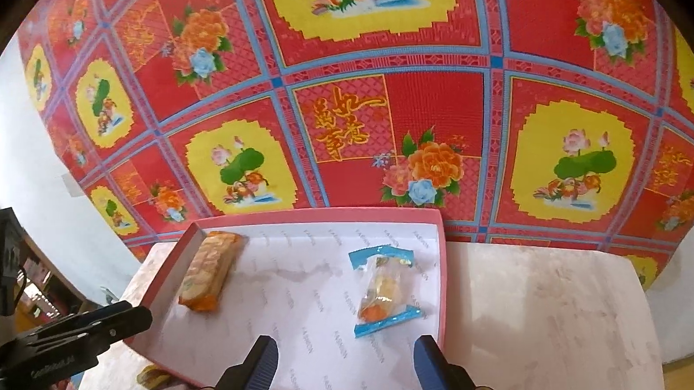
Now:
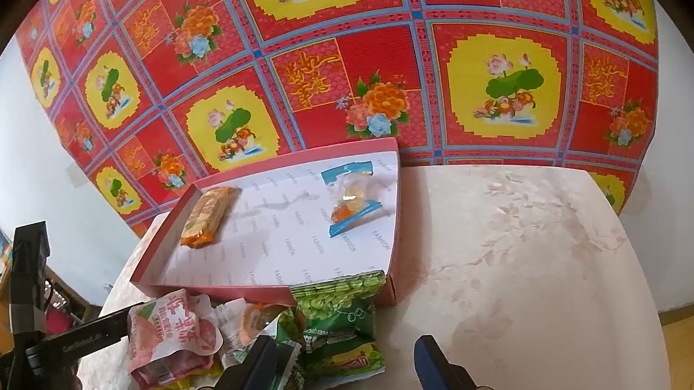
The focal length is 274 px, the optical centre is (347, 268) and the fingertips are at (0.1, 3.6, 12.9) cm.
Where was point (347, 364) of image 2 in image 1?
out of view
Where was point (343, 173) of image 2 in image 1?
[375, 255]
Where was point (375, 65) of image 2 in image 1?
[431, 119]
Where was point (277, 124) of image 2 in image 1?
[296, 173]
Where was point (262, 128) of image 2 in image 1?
[278, 176]
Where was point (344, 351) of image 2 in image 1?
out of view
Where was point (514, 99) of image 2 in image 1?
[581, 182]
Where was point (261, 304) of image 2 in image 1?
out of view
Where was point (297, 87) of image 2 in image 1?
[325, 132]
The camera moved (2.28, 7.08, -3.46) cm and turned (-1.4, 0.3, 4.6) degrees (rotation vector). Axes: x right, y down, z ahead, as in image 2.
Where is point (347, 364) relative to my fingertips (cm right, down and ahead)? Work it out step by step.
Same point in image 1: out of view, so can't triangulate
Depth ≈ 14.2 cm
Right of the camera ≈ 0.0 cm
Down from the camera ≈ 5.2 cm
Offset = (right, down, depth) - fingertips = (0.0, 5.2, 14.2) - (0.1, 3.6, 12.9) = (-0.1, 1.6, 1.3) cm
Would the fingertips close on that exact spot? maybe
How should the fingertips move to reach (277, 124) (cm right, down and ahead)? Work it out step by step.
Same point in image 1: (296, 173)
Lens distortion: too large to triangulate
Depth ≈ 25.6 cm
Right of the camera ≈ -7.4 cm
Down from the camera ≈ -15.5 cm
Offset = (right, down, depth) - fingertips = (-7.4, -15.5, 25.6) - (0.1, 3.6, 12.9) = (-7.5, -19.1, 12.7) cm
Would the fingertips close on that exact spot? no
